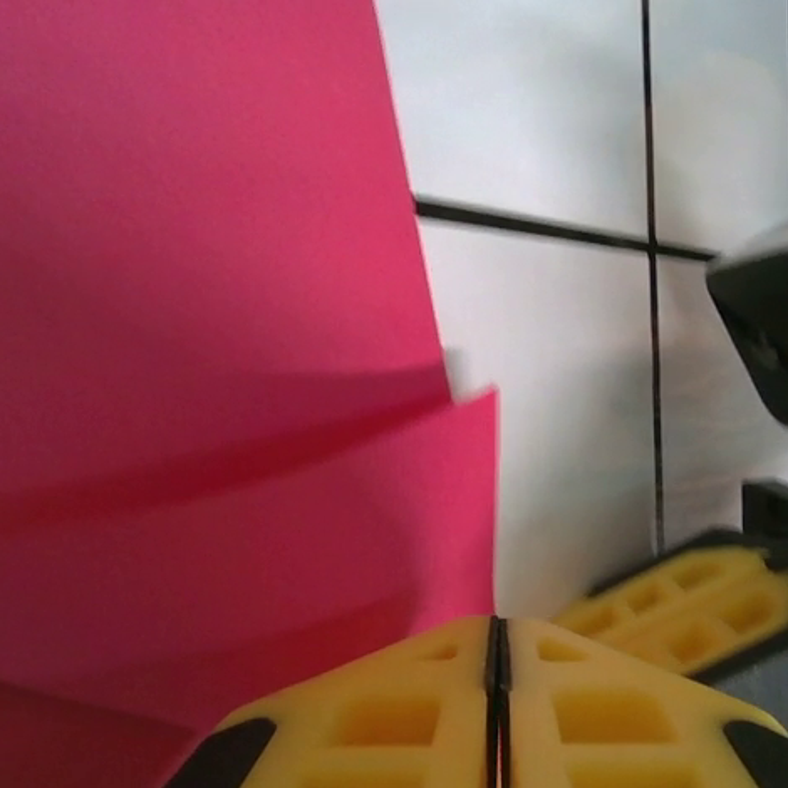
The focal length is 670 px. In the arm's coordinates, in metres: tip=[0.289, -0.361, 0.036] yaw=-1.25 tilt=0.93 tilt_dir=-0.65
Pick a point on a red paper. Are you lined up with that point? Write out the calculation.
Red paper: at (188, 238)
Spot straight below the gripper: (382, 609)
Gap right in the picture ≈ -0.033 m
Gap up in the picture ≈ 0.056 m
Picture right, in the arm's axes = (cos(yaw), sin(yaw)) = (cos(-1.25), sin(-1.25)) = (0.315, -0.949)
Picture up, in the arm's axes = (-sin(yaw), cos(yaw)) = (0.949, 0.315)
Move = gap right × picture right + gap up × picture up = -0.033 × (0.315, -0.949) + 0.056 × (0.949, 0.315) = (0.043, 0.049) m
Target = tip + move = (0.289, -0.361) + (0.043, 0.049) = (0.332, -0.312) m
Distance to move = √(0.043² + 0.049²) = 0.065 m
Lined up (within 0.02 m)? 0.065 ≥ 0.02, so no
